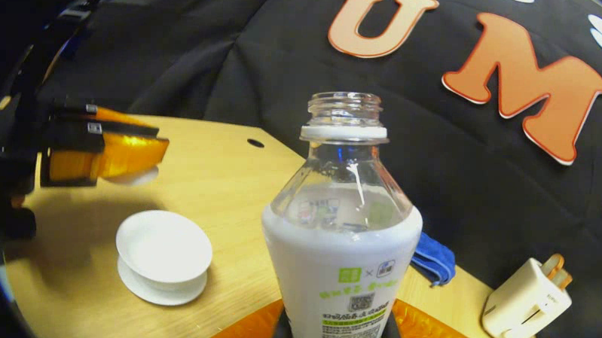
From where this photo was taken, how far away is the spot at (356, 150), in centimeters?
about 7.9 cm
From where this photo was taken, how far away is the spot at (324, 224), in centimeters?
about 6.7 cm
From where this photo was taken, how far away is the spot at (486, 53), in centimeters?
about 32.8 cm
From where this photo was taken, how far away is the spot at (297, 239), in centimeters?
about 6.7 cm
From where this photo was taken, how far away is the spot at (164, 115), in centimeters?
about 75.2 cm
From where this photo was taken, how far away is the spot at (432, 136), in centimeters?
about 42.8 cm
